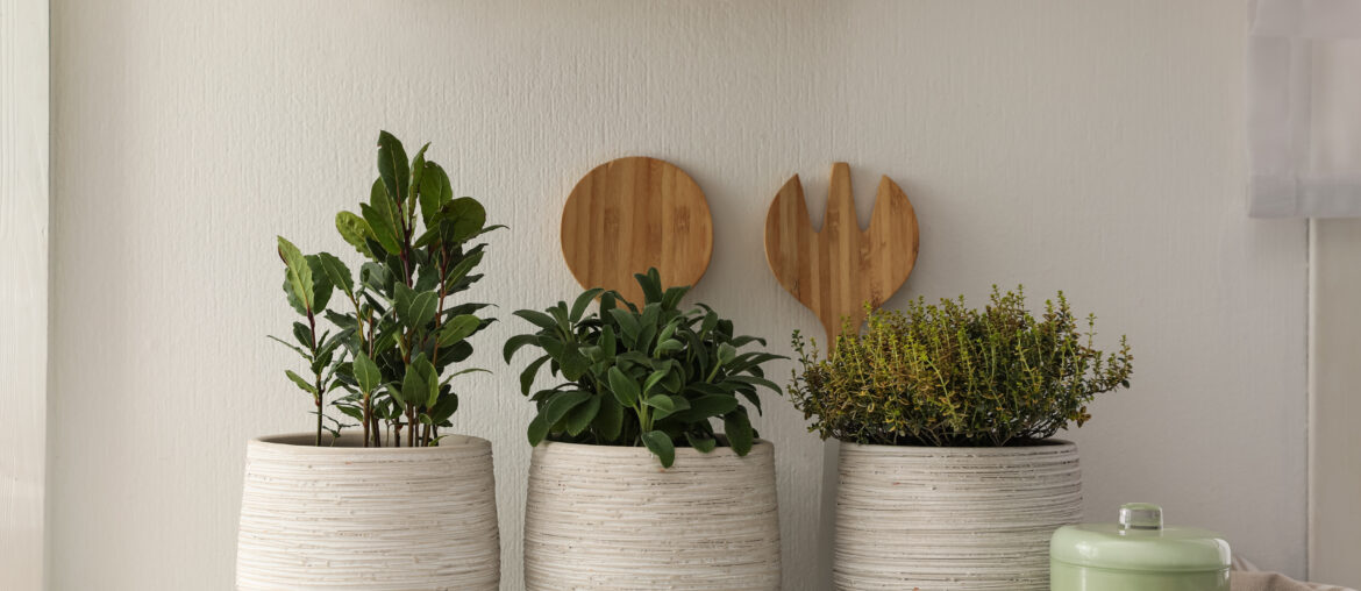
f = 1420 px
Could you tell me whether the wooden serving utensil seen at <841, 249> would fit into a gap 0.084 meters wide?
No
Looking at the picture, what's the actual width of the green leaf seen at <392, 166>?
About 1.7 centimeters
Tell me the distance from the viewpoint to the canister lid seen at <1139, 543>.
About 77.8 centimeters
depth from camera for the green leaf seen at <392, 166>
About 83.7 centimeters
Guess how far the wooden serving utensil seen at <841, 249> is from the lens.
About 99.7 centimeters
